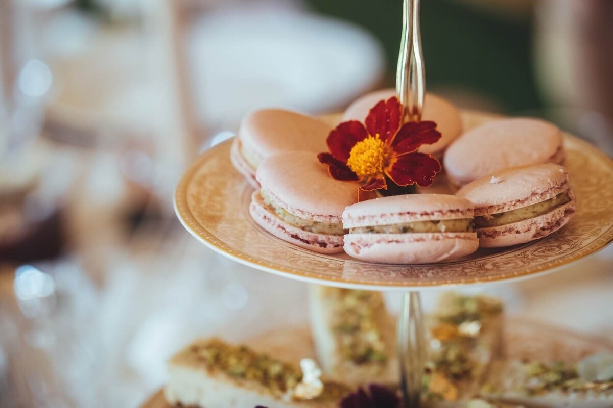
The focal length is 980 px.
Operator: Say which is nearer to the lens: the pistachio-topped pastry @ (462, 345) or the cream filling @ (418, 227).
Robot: the cream filling
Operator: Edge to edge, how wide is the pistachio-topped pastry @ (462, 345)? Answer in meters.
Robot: ~0.030 meters
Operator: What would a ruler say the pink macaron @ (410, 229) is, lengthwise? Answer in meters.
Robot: ~0.043 meters
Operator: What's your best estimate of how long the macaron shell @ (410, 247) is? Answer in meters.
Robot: ~0.045 meters
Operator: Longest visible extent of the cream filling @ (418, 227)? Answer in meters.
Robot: ~0.041 meters
